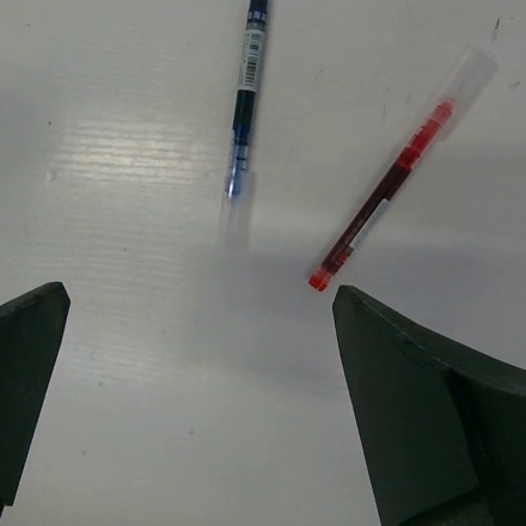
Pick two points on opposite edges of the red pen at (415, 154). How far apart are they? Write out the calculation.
Real span ≈ 14.3 cm
Edge pixels: (319, 289), (486, 55)
Span in the image = √((486 - 319)² + (289 - 55)²) = 287 px
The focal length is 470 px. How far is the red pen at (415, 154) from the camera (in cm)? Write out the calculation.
Distance = focal length × real span / span in the image = 470 × 14.3 / 287 = 23.4 cm
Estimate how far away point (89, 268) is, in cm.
26.5
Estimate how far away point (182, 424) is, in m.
0.271
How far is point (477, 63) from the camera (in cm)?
22.9
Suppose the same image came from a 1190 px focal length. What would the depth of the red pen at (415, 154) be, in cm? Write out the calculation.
Distance = focal length × real span / span in the image = 1190 × 14.3 / 287 = 59.3 cm
